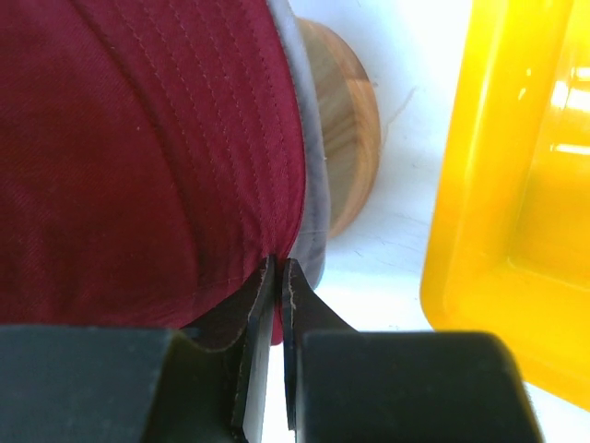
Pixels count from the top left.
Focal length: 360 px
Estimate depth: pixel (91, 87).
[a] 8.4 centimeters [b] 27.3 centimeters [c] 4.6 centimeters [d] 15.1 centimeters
[d]
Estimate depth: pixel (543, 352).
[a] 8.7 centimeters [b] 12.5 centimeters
[b]
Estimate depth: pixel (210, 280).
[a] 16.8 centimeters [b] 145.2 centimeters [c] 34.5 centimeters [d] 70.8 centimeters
[a]
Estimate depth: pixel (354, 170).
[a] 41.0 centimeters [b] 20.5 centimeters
[b]
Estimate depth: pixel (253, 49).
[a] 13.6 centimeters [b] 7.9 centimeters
[a]
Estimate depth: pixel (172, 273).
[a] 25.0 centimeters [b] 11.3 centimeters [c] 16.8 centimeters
[c]
